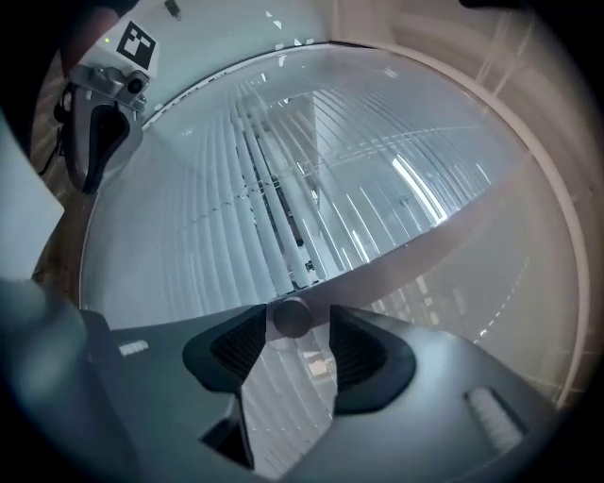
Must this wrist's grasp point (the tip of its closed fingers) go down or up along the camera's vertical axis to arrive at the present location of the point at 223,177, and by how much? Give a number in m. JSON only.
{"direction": "up", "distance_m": 0.153}

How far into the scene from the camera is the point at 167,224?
0.204 m

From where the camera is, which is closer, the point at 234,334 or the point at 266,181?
the point at 234,334

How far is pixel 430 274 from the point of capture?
0.120 meters

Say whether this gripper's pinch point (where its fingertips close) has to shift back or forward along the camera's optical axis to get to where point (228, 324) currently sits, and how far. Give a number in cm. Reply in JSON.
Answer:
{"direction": "back", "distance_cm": 4.1}

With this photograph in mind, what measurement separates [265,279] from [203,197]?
17.7 cm

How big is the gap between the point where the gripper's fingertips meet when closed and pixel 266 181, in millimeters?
166

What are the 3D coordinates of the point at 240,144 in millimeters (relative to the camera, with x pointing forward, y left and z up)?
(240, 118, 181)

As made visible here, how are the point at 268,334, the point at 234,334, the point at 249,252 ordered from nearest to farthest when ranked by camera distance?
the point at 234,334, the point at 268,334, the point at 249,252

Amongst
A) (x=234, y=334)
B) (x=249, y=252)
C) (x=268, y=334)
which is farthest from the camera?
(x=249, y=252)

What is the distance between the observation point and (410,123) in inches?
8.23

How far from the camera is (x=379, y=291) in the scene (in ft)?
0.364

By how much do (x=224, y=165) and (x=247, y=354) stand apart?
0.274 m

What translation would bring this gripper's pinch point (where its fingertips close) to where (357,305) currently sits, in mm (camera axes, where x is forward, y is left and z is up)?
(11, -59, -10)

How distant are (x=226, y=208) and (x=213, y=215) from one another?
0.023 m

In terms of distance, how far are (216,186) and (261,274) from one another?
16.8 centimetres

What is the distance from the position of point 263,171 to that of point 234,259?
13.8cm

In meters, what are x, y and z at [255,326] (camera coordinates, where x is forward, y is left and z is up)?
(0.083, 0.030, -0.060)

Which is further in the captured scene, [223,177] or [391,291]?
[223,177]

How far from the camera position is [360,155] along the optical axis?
6.91 inches

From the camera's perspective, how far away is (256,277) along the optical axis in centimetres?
15.2

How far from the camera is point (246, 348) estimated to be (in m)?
0.073

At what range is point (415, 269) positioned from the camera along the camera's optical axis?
10.7 centimetres

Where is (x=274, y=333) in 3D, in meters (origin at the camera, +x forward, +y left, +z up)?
(0.099, 0.021, -0.077)

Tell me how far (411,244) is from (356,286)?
66 mm

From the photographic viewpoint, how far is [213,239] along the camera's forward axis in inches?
7.07

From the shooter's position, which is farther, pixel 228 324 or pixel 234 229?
pixel 234 229
